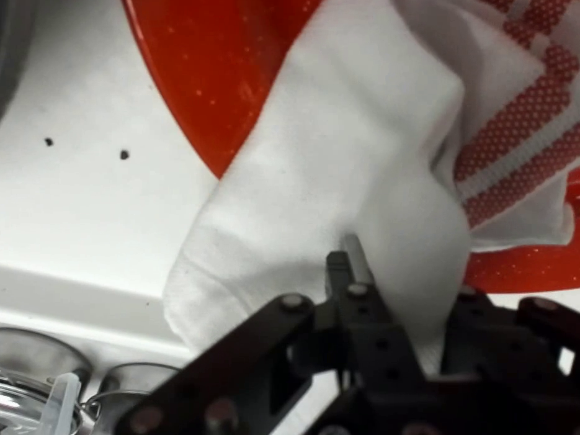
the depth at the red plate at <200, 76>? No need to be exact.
approximately 0.15 m
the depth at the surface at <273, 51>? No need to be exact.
approximately 0.15 m
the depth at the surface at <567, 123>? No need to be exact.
approximately 0.14 m
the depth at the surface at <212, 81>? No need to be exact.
approximately 0.15 m
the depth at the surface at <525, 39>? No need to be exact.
approximately 0.14 m
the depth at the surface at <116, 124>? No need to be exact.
approximately 0.19 m
